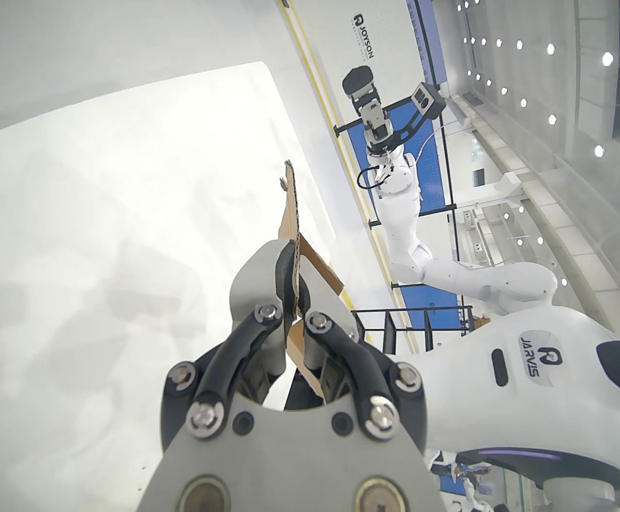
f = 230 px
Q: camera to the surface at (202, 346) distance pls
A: 34.0 cm.
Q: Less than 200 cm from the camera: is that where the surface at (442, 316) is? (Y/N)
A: N.
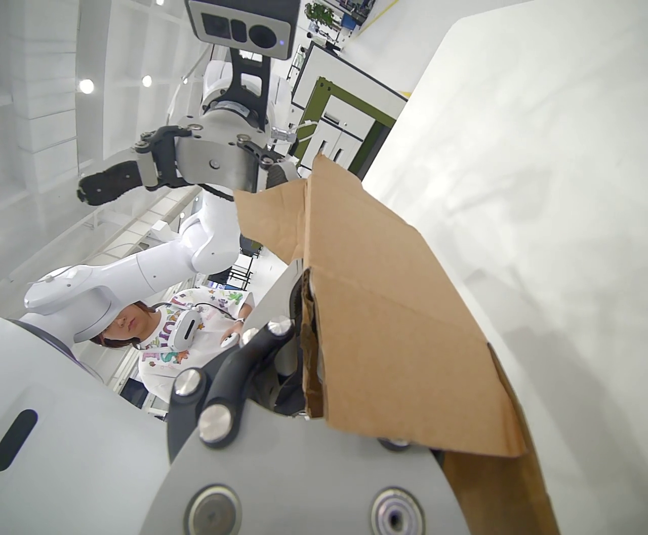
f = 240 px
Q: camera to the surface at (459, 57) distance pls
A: 32.7 cm.
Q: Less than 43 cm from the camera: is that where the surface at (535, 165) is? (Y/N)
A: Y.
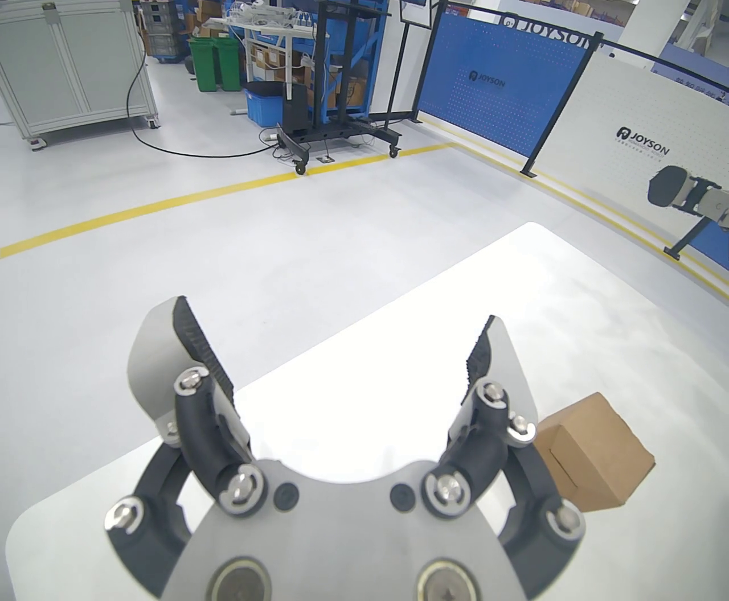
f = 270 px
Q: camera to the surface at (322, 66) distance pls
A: 191.6 cm.
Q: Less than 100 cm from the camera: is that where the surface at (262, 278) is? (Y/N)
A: N.
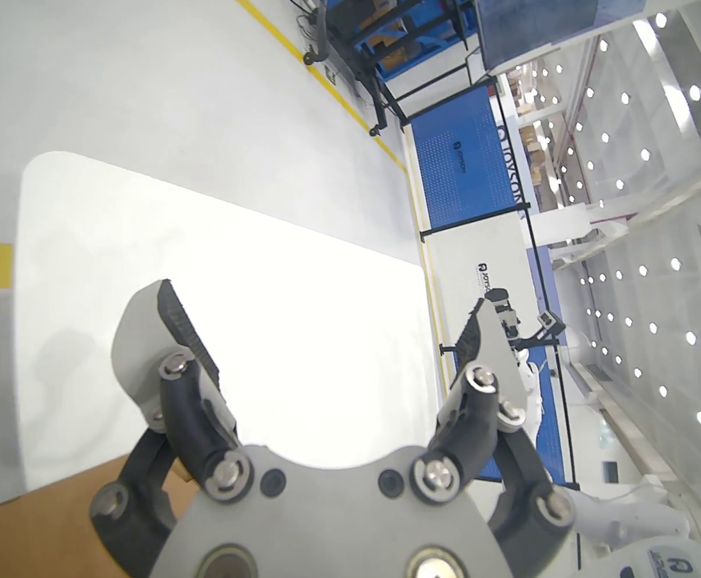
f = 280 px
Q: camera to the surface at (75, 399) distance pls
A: 17.1 cm.
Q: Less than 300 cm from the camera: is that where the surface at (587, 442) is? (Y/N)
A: N.
